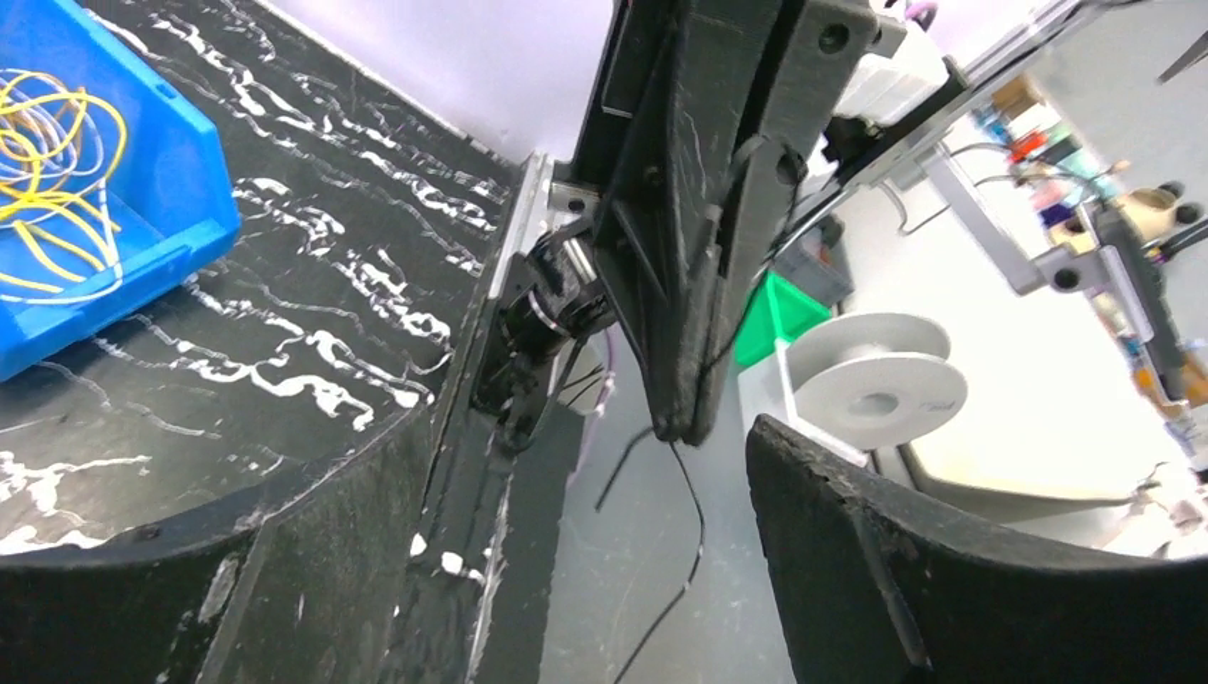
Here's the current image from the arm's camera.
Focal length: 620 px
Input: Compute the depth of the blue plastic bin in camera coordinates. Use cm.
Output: The blue plastic bin sits about 41.0 centimetres away.
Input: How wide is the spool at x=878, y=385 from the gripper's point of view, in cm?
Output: That'd be about 16.1 centimetres.
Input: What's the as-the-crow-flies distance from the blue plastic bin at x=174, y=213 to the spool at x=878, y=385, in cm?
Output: I'd say 67.7 centimetres.
